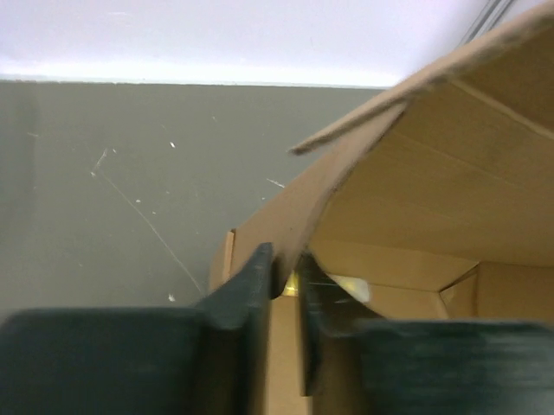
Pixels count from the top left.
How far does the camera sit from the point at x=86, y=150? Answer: 350 millimeters
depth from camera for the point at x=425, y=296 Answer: 344 millimeters
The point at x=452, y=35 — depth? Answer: 646 millimeters
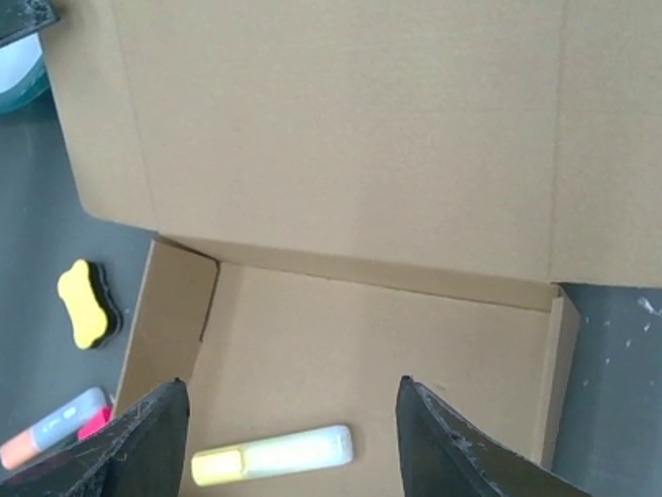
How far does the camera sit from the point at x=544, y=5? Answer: 252 millimeters
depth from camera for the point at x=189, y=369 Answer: 455 millimeters
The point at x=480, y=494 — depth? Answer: 83 millimeters
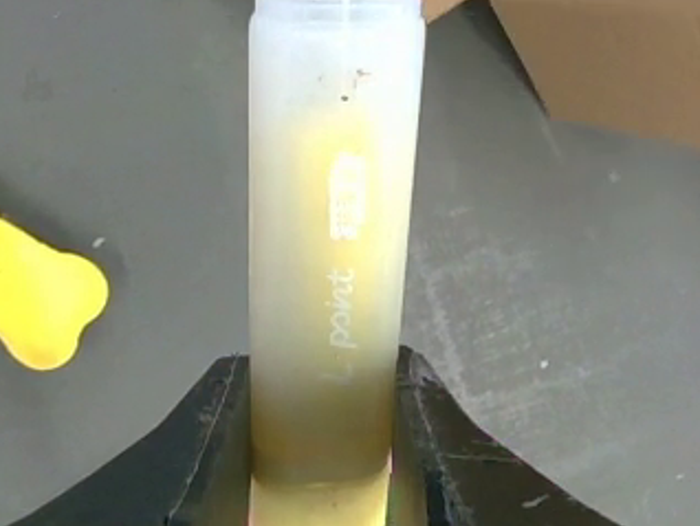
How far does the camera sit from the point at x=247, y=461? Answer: 124 millimeters
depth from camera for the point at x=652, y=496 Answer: 337 millimeters
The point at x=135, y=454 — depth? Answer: 97 millimeters
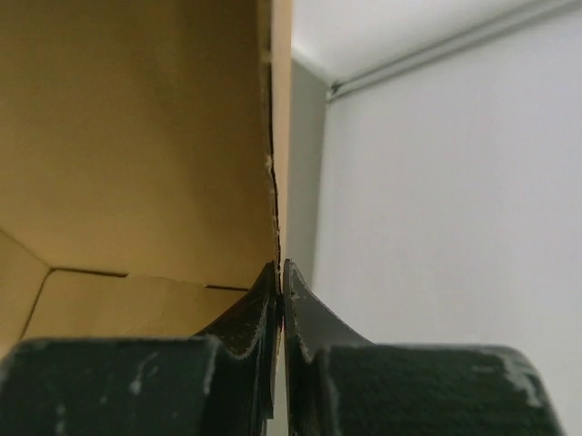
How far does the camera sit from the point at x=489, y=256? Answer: 494 millimeters
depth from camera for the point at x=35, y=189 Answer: 189 millimeters
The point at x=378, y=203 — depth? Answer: 640 millimeters
